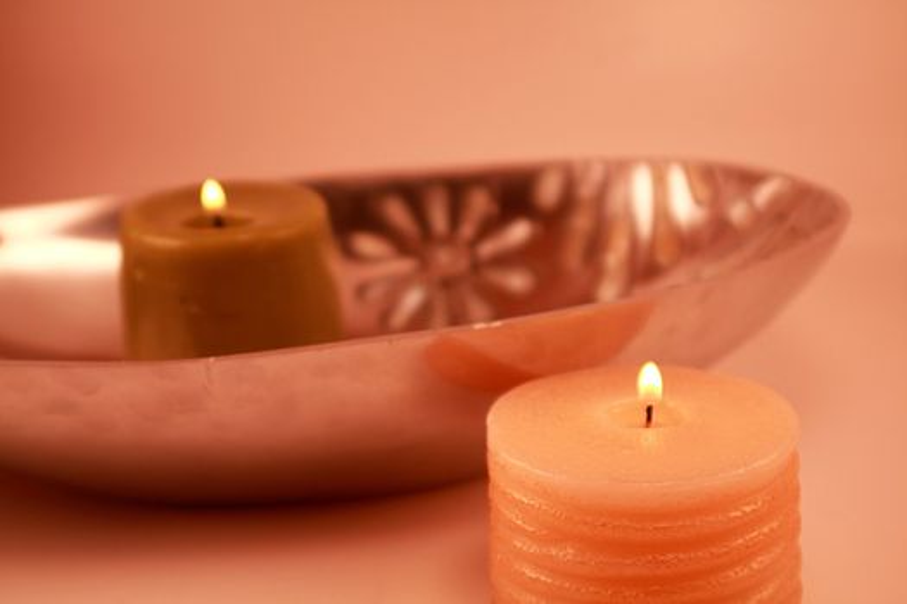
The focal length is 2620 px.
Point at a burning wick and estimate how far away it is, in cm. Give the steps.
Location: (650, 389)
Opposite edges: (650, 361), (650, 427)
Size in pixels = 427 - 361 = 66 px
Actual size ≈ 1.5 cm
Distance from the camera = focal length * actual size / size in pixels = 2620 * 1.5 / 66 = 59.5 cm
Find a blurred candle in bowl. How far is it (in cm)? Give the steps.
Location: (227, 271)
Opposite edges: (121, 282), (327, 261)
Size in pixels = sqrt((327 - 121)^2 + (282 - 261)^2) = 207 px
Actual size ≈ 5.7 cm
Distance from the camera = focal length * actual size / size in pixels = 2620 * 5.7 / 207 = 72.1 cm
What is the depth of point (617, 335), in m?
0.66
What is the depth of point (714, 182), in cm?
80.8
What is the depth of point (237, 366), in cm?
62.5
